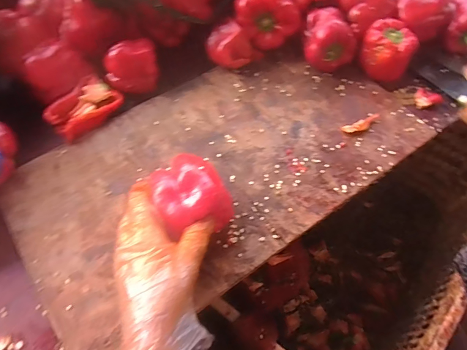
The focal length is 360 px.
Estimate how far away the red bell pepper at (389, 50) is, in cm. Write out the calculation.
Edges: (402, 21), (370, 78)
True size ≈ 10.2 cm
Size in pixels = sqrt((402 - 370)^2 + (78 - 21)^2) = 65 px
Distance = focal length * true size / size in pixels = 360 * 10.2 / 65 = 56.5 cm
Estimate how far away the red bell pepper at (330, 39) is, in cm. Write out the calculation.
Edges: (330, 6), (330, 72)
True size ≈ 10.5 cm
Size in pixels = 72 - 6 = 66 px
Distance = focal length * true size / size in pixels = 360 * 10.5 / 66 = 57.3 cm
